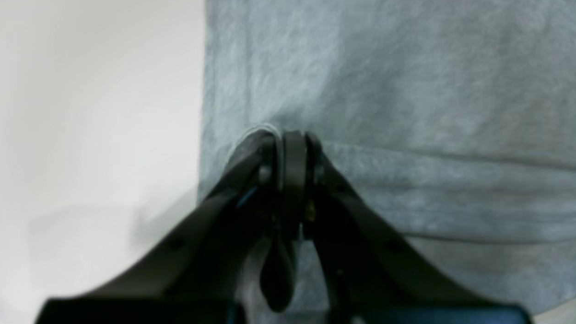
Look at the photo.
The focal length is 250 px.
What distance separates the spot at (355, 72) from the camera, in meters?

0.161

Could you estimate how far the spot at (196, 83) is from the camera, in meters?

0.140

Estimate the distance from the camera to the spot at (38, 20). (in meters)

0.125

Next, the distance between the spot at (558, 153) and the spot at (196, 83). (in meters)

0.283

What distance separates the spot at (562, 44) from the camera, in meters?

0.211

